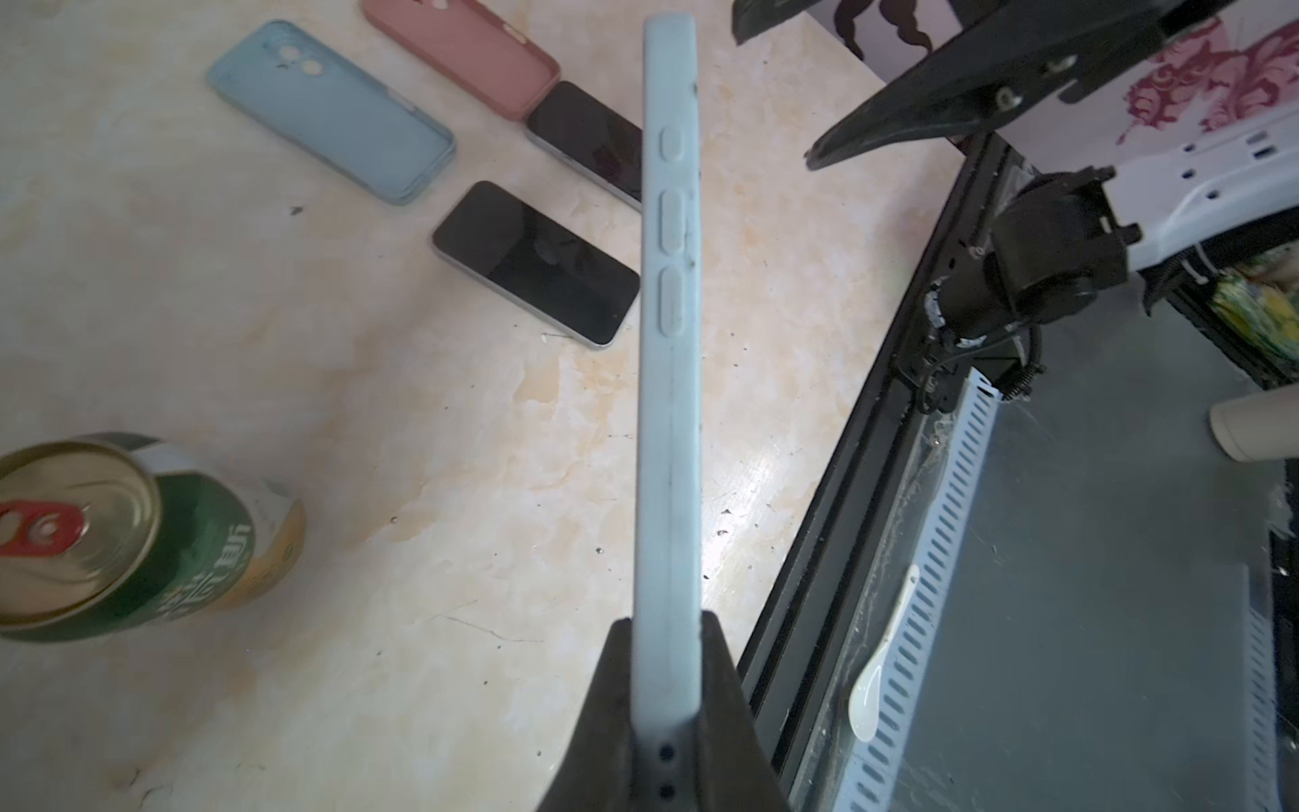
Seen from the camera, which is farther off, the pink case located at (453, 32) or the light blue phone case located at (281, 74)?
The pink case
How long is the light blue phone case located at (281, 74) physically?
6.4 inches
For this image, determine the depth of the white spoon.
12.1 inches
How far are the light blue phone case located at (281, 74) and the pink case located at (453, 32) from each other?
5.3 inches
